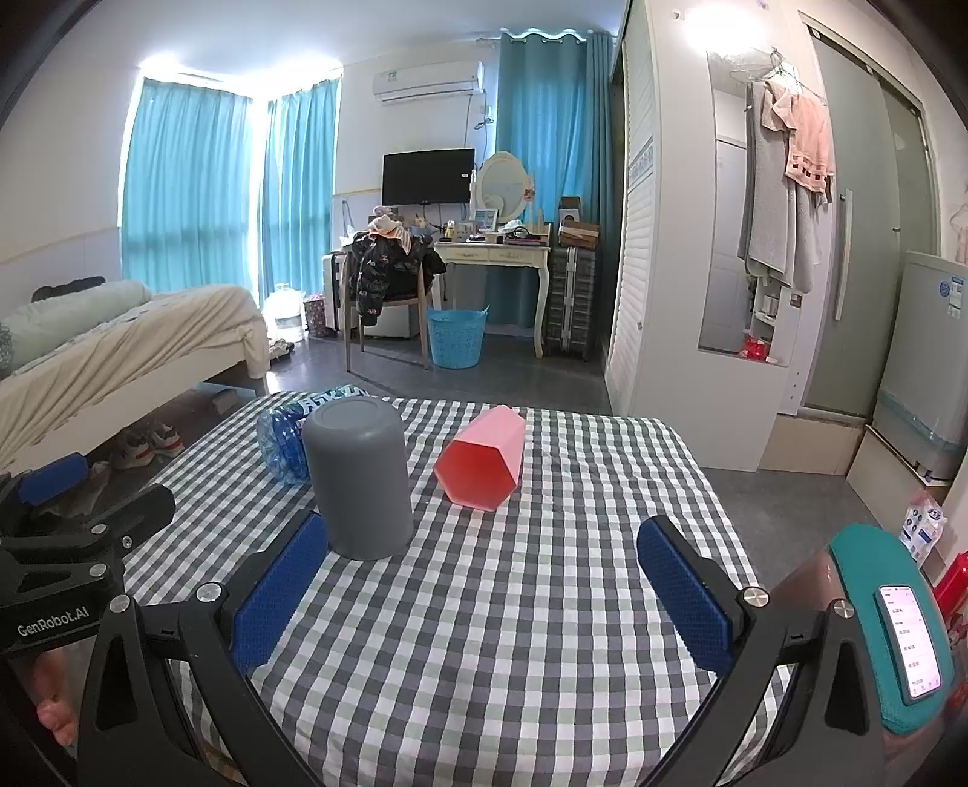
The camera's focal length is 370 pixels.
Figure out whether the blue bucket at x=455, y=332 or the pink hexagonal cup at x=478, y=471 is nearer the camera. pink hexagonal cup
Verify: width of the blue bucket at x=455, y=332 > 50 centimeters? no
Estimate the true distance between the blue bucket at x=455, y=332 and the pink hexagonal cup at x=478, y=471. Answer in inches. 70.9
